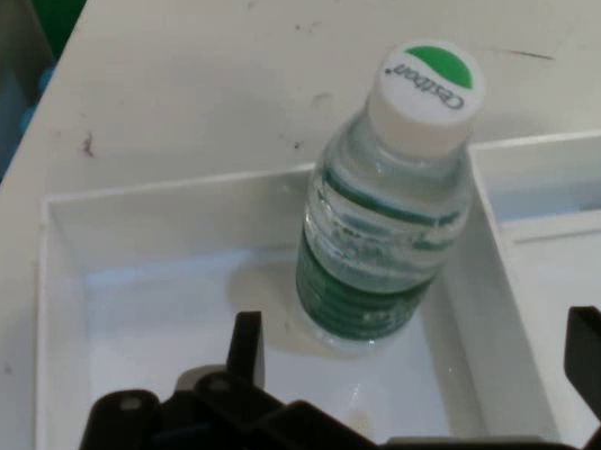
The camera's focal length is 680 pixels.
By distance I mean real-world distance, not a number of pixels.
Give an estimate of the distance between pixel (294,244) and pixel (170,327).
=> Around 3 inches.
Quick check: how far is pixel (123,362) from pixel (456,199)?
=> Around 8 inches.
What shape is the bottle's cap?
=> Round, like a short cylinder
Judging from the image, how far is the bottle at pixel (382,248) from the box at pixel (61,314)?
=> Around 6 inches.
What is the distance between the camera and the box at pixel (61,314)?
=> Around 12 inches.
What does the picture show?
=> A clear plastic water bottle with a green label and white cap stands in an open white box on a scuffed white surface, with black gripper parts at the bottom and right edges.
